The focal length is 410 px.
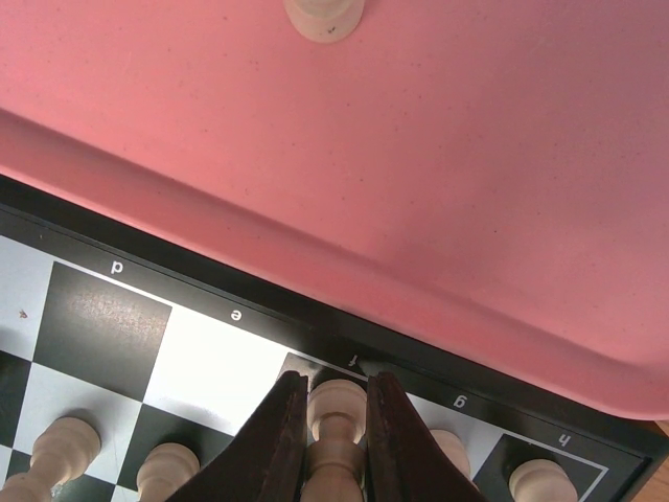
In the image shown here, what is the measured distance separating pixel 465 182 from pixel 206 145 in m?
0.07

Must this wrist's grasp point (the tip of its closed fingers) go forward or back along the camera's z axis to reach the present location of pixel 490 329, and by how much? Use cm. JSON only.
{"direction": "forward", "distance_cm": 1.7}

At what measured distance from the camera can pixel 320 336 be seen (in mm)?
105

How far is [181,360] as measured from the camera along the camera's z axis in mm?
108

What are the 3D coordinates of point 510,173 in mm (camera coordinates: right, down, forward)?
(45, -20, 105)

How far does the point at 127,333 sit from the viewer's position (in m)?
0.11

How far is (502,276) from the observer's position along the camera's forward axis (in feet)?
0.37

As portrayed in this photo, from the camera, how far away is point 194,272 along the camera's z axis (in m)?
0.10

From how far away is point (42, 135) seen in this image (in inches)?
4.14

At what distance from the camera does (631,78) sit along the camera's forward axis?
0.10 meters

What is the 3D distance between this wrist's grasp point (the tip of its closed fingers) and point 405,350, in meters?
0.02

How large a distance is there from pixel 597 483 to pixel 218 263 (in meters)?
0.12

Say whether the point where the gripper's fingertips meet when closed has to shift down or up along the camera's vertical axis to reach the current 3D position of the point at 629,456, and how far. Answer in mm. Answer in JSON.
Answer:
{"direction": "down", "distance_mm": 23}

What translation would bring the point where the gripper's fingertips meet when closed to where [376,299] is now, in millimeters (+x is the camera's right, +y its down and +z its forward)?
(10, -21, 11)

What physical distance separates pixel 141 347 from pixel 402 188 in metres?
0.08

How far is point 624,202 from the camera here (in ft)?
0.35

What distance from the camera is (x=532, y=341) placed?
115 mm

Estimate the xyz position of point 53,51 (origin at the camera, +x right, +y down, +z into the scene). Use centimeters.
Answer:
(-7.0, -4.9, 10.1)

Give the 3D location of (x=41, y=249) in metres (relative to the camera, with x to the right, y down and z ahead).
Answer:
(-0.073, 0.000, 0.101)

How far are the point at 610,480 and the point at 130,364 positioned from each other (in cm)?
13.8

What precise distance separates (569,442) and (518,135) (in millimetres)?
84

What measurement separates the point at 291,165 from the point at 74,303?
6.6cm
